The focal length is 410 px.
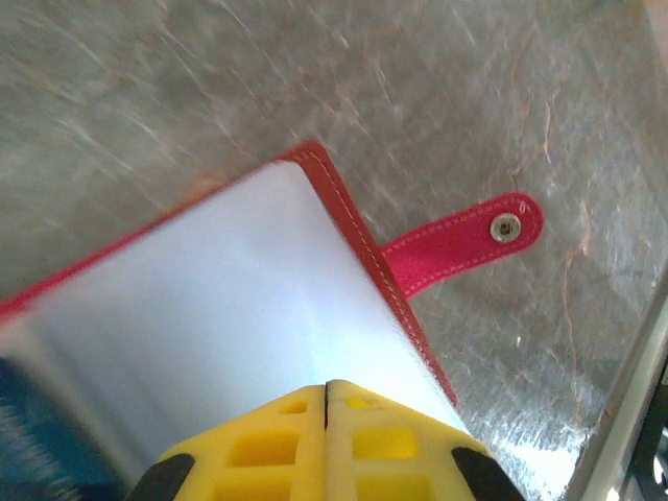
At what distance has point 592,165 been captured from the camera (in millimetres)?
271

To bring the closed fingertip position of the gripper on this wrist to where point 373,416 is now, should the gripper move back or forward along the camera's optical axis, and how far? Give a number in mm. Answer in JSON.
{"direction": "back", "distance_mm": 21}

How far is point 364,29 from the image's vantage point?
15.5cm

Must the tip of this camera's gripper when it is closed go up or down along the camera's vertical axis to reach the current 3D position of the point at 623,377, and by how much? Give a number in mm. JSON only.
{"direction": "down", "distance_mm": 42}

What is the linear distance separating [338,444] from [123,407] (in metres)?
0.048

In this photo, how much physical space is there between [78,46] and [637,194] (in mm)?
372

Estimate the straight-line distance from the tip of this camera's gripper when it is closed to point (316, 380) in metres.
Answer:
0.021

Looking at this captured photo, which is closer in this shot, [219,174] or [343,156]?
[219,174]

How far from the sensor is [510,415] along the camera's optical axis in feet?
0.572

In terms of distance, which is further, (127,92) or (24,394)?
(127,92)

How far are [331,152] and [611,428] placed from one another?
0.741 feet

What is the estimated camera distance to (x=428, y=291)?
0.154 meters

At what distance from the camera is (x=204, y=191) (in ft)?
0.353

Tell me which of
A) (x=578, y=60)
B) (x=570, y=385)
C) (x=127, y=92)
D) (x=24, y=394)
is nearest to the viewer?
(x=24, y=394)

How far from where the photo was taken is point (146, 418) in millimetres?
86

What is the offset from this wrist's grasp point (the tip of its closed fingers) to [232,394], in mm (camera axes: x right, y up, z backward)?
(-24, 0, -5)

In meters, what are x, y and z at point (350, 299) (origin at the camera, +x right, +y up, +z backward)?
(0.007, -0.015, -0.126)

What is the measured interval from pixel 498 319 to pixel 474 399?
0.038 meters

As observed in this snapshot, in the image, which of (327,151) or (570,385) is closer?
(327,151)

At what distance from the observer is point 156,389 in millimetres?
88

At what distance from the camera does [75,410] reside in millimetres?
80

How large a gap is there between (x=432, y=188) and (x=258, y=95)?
0.258ft

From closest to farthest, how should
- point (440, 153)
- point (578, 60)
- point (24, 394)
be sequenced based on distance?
point (24, 394), point (440, 153), point (578, 60)

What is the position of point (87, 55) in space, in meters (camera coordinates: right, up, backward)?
(-0.057, 0.046, -0.095)

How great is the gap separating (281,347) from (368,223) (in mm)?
54

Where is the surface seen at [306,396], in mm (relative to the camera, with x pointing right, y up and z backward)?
(-5, -29, -82)

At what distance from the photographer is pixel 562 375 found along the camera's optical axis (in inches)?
8.08
